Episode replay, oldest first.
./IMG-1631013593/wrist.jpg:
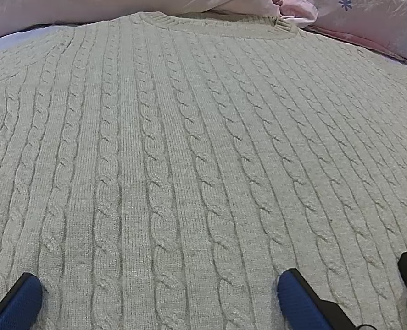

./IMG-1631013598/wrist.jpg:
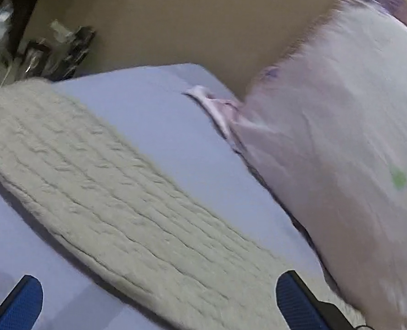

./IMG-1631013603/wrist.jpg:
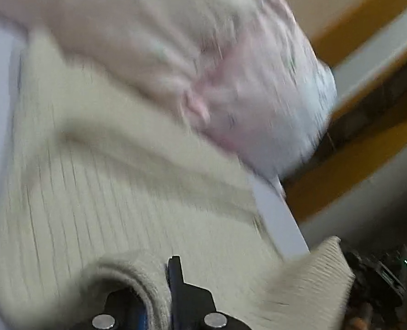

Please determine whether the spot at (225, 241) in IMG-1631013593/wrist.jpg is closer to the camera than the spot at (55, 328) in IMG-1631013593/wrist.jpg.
No.
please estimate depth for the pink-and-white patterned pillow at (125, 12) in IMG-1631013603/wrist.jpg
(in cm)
Around 34.9 centimetres.
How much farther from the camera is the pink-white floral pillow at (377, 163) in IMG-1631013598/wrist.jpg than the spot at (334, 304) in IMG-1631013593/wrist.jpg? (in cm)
20.9 centimetres.
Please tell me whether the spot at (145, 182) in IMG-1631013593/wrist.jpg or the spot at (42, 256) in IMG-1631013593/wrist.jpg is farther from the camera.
The spot at (145, 182) in IMG-1631013593/wrist.jpg.
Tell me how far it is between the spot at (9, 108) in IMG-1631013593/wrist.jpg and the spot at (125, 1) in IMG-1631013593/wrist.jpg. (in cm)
Around 24.8 centimetres.
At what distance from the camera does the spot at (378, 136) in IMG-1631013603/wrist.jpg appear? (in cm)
Around 181.3 centimetres.
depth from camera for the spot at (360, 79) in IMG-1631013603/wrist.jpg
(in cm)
Around 94.3 centimetres.
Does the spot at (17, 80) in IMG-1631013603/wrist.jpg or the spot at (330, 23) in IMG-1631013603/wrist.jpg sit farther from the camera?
The spot at (330, 23) in IMG-1631013603/wrist.jpg.
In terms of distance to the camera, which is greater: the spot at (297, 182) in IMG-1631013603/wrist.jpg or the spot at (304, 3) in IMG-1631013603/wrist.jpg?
The spot at (297, 182) in IMG-1631013603/wrist.jpg.
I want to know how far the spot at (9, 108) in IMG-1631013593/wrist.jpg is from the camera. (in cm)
Around 17.8 centimetres.
